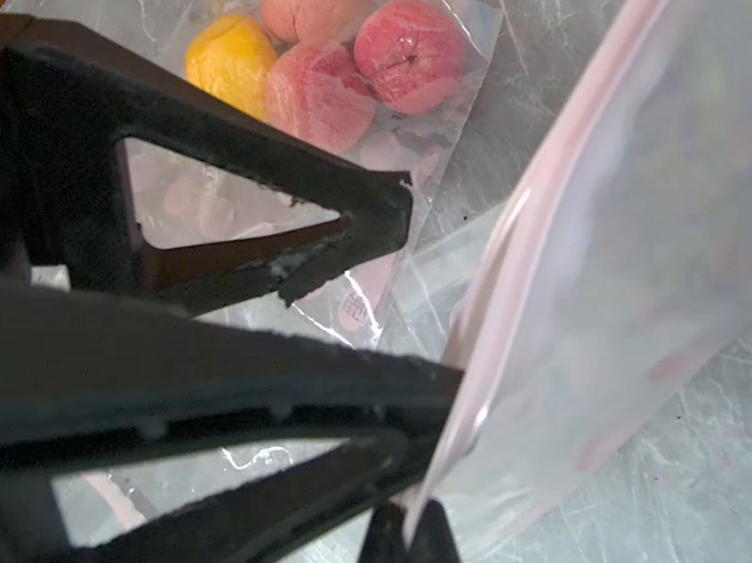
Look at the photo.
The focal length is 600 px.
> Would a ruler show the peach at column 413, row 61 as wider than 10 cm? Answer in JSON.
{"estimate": false}
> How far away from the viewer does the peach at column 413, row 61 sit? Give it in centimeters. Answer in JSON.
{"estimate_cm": 32.2}
